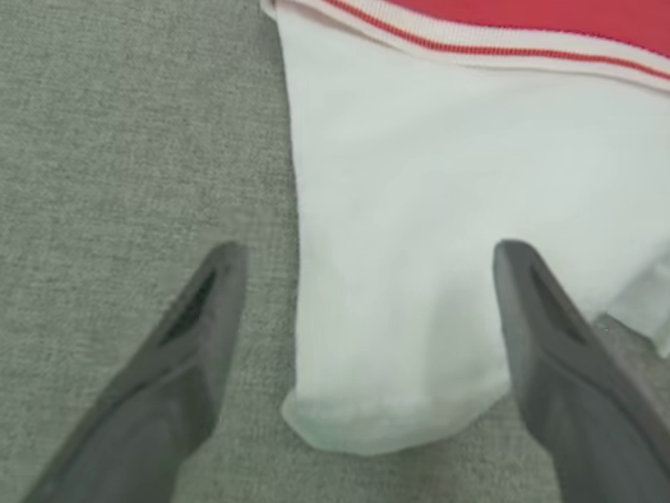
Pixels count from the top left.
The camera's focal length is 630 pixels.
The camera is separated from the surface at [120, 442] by 70mm.
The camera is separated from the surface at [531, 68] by 144mm.
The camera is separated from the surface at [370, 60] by 144mm.
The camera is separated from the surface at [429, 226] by 126mm.
